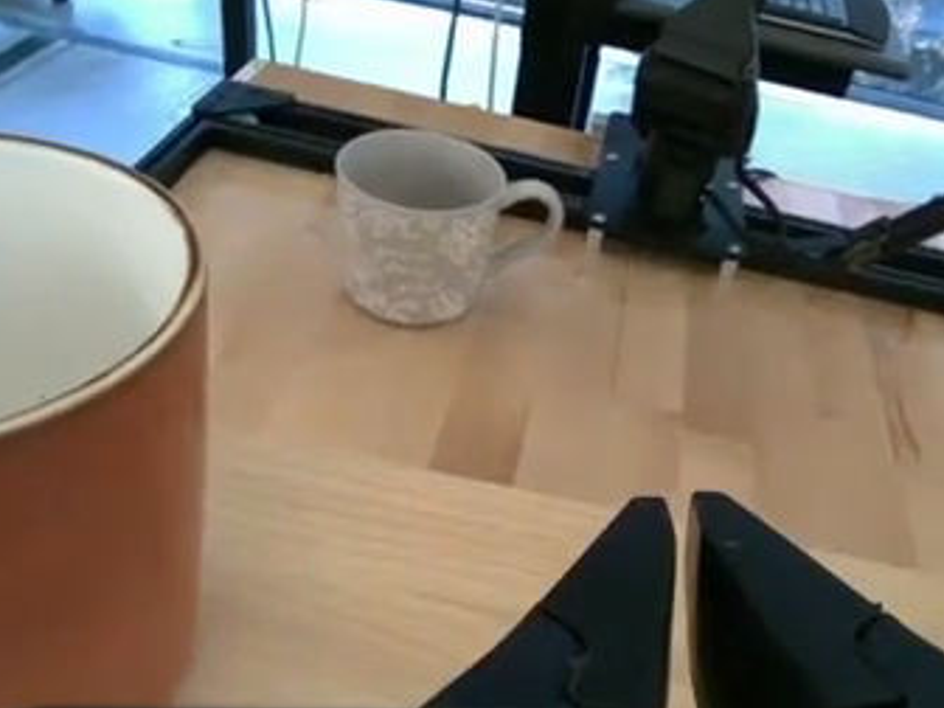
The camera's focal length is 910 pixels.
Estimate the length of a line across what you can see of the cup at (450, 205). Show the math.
Real size ≈ 11.9 cm
Edge pixels: (450, 139), (450, 318)
Apparent size = 318 − 139 = 179 px
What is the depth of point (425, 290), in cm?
58.3
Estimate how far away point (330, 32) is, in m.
2.753
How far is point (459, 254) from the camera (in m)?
0.572
